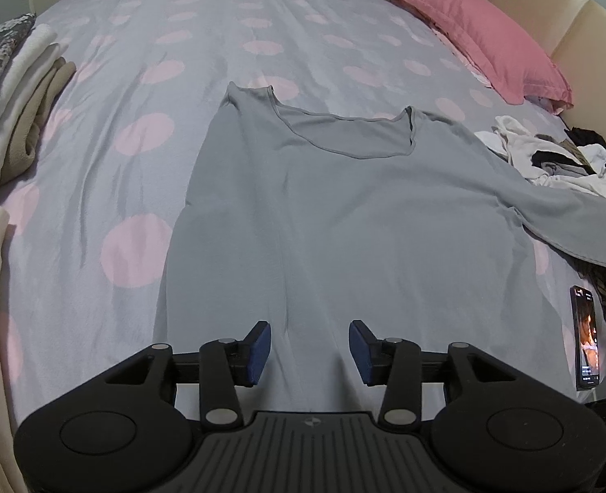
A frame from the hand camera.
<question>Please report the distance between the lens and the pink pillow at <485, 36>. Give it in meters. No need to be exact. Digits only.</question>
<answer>0.64</answer>
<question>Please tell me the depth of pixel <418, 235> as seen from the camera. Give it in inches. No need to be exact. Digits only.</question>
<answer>12</answer>
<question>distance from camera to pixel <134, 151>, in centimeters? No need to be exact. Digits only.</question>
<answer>28</answer>
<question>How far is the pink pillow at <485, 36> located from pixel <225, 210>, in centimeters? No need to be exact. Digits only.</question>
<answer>96</answer>
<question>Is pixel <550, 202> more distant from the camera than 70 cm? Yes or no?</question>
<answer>no</answer>
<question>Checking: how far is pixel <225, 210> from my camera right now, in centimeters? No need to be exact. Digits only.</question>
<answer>26</answer>
